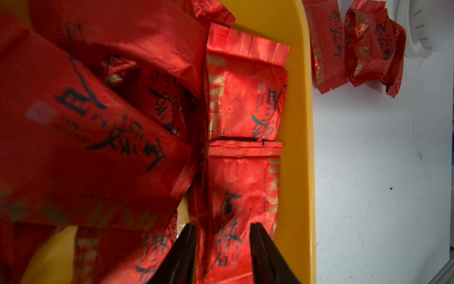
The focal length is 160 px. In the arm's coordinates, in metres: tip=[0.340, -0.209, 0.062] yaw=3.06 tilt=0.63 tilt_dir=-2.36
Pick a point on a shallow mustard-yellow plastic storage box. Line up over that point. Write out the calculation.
Shallow mustard-yellow plastic storage box: pixel (273, 20)
Spot straight below the gripper: (220, 223)
Error right in the image ≈ 0.033 m
Error up in the image ≈ 0.123 m
Image right, in the arm's axes = (cos(yaw), sin(yaw)) = (cos(3.06), sin(3.06)) = (-0.997, 0.082)
Image up, in the arm's axes = (-sin(yaw), cos(yaw)) = (-0.082, -0.997)
Move = error right * image right + error up * image up = 0.033 * (-0.997, 0.082) + 0.123 * (-0.082, -0.997) = (-0.043, -0.120) m
New position = tip + move = (0.340, -0.209) + (-0.043, -0.120) = (0.297, -0.329) m
Length of the move = sqrt((-0.043)^2 + (-0.120)^2) = 0.127 m
Lined up before moving (within 0.02 m)? 0.127 >= 0.02, so no
